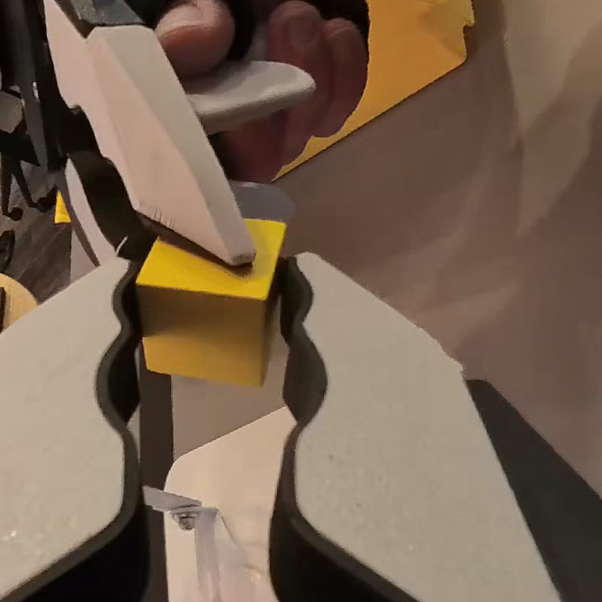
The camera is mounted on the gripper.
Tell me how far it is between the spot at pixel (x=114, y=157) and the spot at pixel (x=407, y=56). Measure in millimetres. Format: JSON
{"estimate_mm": 230}
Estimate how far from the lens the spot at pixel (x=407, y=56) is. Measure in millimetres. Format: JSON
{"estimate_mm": 327}
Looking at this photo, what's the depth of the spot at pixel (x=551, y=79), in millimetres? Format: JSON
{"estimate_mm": 304}
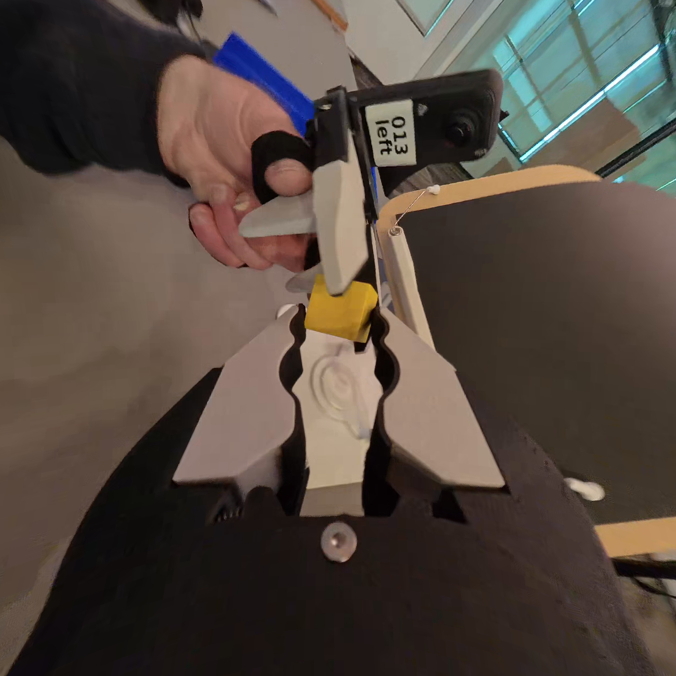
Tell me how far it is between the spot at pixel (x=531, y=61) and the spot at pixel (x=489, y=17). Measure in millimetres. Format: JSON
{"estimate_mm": 1003}
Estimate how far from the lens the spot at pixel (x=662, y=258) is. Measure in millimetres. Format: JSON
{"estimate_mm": 264}
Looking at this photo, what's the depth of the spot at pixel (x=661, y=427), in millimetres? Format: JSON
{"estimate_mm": 199}
